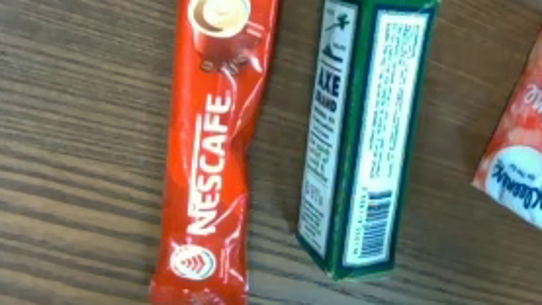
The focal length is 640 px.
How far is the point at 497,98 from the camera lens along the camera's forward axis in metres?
0.246

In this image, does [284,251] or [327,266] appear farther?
[284,251]

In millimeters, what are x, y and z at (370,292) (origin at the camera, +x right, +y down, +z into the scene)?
(42, 58, 261)

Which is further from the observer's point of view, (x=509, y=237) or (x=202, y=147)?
(x=509, y=237)

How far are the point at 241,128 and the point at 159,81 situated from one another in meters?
0.030

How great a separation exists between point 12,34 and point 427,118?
0.145m

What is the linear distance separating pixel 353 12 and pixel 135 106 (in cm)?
7.5

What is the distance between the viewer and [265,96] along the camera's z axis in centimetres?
21.7

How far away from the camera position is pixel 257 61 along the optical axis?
0.200m

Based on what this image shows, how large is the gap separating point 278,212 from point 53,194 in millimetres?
77

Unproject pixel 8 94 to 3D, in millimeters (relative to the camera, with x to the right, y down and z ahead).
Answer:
(-77, -17, 194)

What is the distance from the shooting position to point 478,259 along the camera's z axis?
27.2 centimetres

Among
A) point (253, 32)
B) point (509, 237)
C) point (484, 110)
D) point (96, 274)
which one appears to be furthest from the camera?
point (509, 237)

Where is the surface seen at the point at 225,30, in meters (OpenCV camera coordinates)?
(-0.013, -0.037, 0.195)

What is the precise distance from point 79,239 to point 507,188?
0.506 ft

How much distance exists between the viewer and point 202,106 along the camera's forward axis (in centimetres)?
20.1

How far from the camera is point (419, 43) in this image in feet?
0.622

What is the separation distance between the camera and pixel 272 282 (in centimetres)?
24.5

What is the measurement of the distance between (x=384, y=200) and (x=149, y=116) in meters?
0.081

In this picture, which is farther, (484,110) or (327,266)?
(484,110)

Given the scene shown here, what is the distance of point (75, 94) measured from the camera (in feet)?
0.654

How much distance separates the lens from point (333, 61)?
198 millimetres

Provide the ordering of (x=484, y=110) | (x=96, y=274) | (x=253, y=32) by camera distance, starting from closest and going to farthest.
(x=253, y=32), (x=96, y=274), (x=484, y=110)
